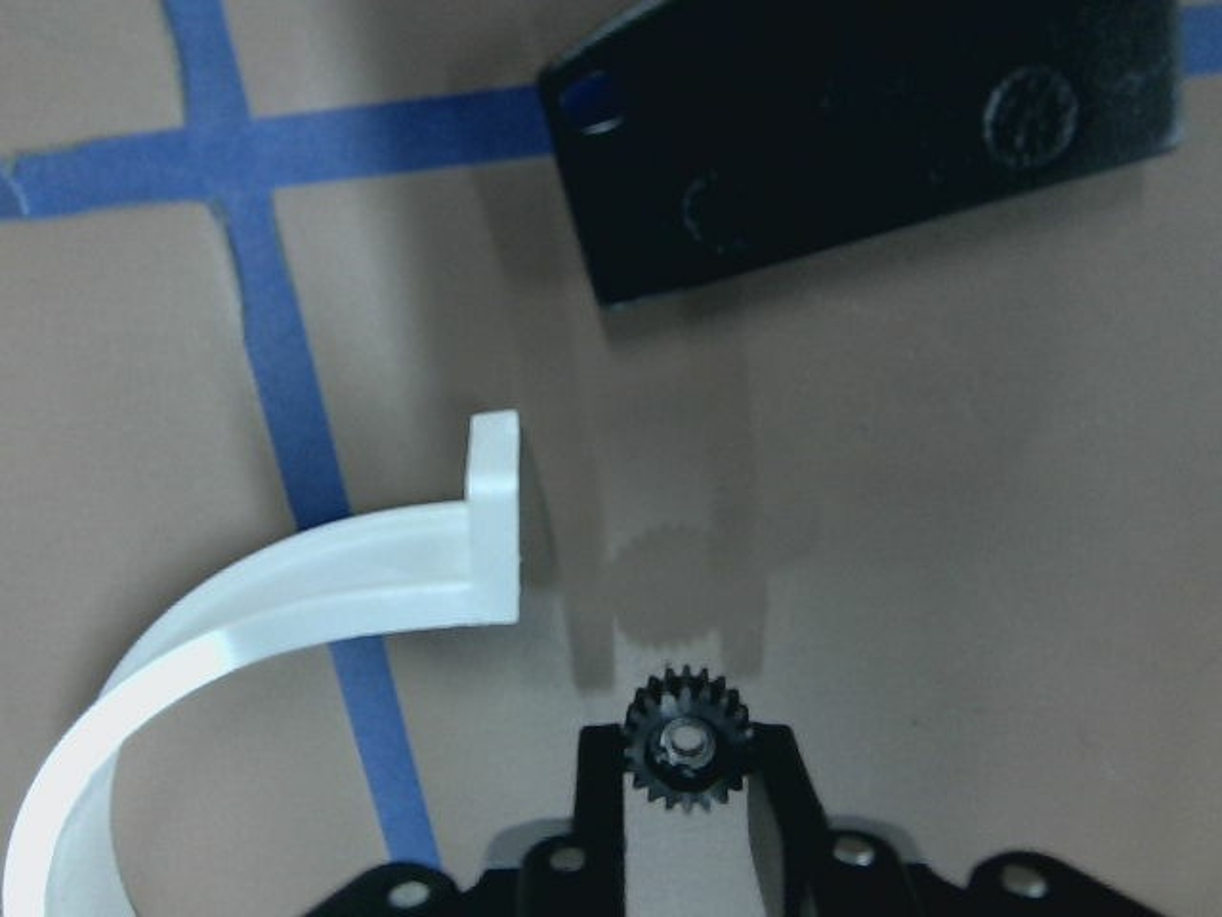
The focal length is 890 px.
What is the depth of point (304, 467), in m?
0.151
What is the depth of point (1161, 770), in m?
0.191
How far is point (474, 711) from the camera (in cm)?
17.2
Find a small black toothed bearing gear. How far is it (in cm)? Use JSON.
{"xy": [690, 725], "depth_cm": 15.0}
